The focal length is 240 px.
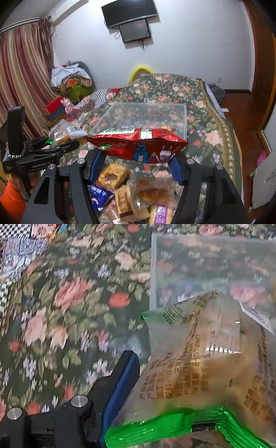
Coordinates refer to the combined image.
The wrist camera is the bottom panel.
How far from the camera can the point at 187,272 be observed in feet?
1.076

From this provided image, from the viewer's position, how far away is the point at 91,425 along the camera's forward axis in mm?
77

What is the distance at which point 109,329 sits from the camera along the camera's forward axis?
0.287 meters

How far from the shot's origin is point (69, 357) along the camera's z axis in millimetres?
274

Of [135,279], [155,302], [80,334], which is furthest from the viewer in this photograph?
[135,279]

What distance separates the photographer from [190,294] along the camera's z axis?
322mm

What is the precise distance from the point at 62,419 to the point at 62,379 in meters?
0.197

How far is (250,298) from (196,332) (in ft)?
0.880

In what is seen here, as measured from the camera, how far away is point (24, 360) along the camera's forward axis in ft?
0.994

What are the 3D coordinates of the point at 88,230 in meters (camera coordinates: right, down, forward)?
(-0.132, -0.248, 0.533)

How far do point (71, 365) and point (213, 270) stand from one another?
234 mm

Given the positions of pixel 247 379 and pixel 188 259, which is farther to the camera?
pixel 188 259

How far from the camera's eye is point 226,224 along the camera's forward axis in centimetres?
53.1

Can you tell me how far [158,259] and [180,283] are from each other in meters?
0.075

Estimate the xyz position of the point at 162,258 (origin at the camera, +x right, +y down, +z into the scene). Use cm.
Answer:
(3.2, -10.5, 30.9)

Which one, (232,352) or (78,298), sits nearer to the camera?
(232,352)

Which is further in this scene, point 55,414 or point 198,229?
point 198,229

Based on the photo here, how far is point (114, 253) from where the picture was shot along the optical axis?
0.428 m

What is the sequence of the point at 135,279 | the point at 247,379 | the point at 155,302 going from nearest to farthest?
the point at 247,379 → the point at 155,302 → the point at 135,279

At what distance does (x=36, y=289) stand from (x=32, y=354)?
0.427ft

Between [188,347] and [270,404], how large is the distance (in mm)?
35

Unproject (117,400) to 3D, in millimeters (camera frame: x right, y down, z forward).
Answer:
(-8, 24, 86)

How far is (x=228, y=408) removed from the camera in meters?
0.073
